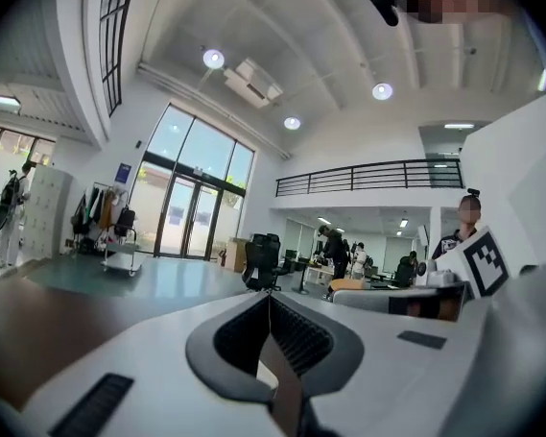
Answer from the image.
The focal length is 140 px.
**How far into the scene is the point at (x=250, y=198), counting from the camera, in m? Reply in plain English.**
The distance between the lens and the point at (x=250, y=198) is 5.465 m.

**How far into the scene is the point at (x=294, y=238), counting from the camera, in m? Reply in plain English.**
The distance between the lens and the point at (x=294, y=238) is 7.433 m.

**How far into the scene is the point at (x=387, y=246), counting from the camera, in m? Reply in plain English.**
The distance between the lens and the point at (x=387, y=246) is 6.699 m.

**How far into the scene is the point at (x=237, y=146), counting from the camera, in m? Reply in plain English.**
The distance between the lens and the point at (x=237, y=146) is 5.349 m.

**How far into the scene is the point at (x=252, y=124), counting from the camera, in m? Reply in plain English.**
The distance between the lens and the point at (x=252, y=124) is 5.038 m.

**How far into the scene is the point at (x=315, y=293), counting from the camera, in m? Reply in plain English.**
The distance between the lens and the point at (x=315, y=293) is 3.374 m.

